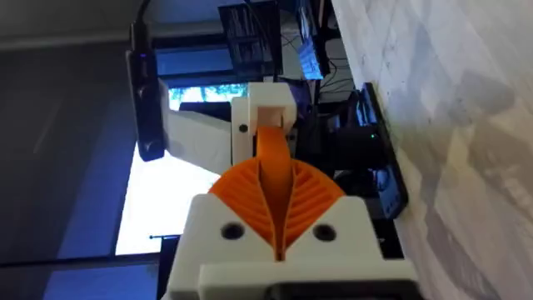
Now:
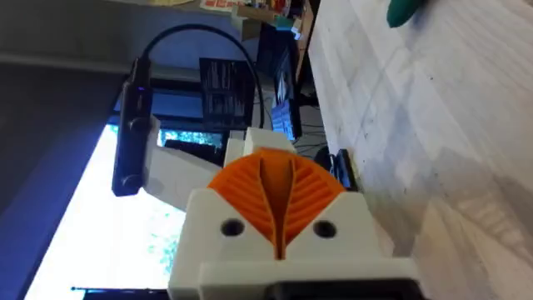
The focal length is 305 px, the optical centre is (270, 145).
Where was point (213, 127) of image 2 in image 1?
[246, 77]
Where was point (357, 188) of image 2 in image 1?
[384, 122]
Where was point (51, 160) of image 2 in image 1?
[106, 132]
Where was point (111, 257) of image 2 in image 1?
[175, 211]
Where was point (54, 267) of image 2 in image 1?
[131, 223]
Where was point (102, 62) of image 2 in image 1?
[128, 30]
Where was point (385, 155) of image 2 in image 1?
[408, 84]
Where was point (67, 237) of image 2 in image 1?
[135, 197]
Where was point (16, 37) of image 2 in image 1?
[46, 20]
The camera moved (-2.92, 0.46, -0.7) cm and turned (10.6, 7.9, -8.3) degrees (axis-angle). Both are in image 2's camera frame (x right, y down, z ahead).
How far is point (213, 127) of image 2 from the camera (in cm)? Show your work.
Match in image 1: (246, 77)
Lens distortion: small
Corrected for the turn = (246, 77) rotated by (-10.6, -7.9, 8.3) degrees = (210, 128)
Shift in x = 210 - 213 = -3 px, too small to triangulate
Depth ≈ 220.7 cm
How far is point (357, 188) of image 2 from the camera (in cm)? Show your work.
Match in image 1: (384, 122)
Lens distortion: small
Corrected for the turn = (384, 122) rotated by (-10.6, -7.9, 8.3) degrees = (337, 192)
Shift in x = 337 - 357 = -20 px
Pixels from centre = 337 - 270 = 67 px
Depth = (focal length × move right - pixels from centre × move ahead) / shift = (305 × (-2.92) - 67 × (-0.7)) / (-20) = (-890.6 - (-46.9)) / (-20) = -843.7 / (-20) = 42.2 cm
